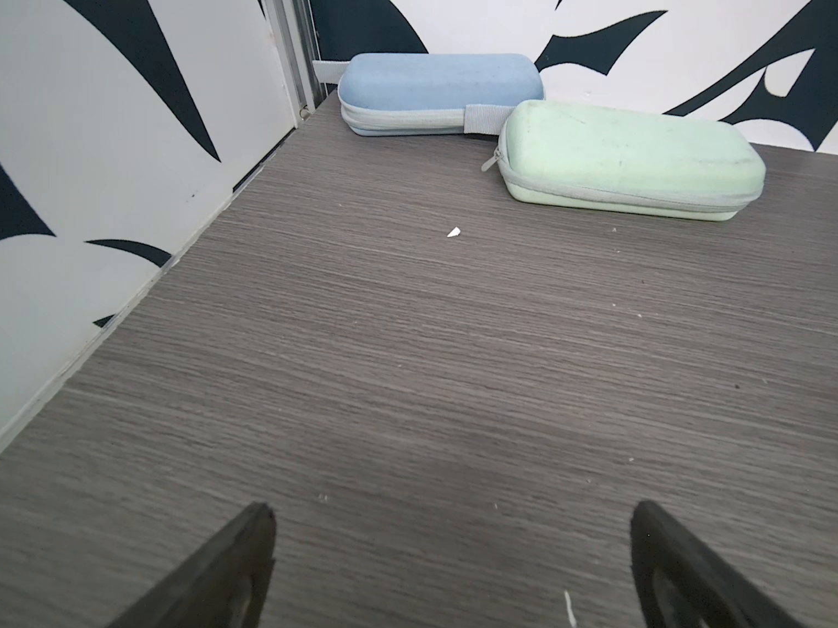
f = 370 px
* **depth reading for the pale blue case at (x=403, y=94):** 12.1 inches.
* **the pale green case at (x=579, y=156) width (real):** 2.8 inches.
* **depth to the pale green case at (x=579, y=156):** 9.8 inches.
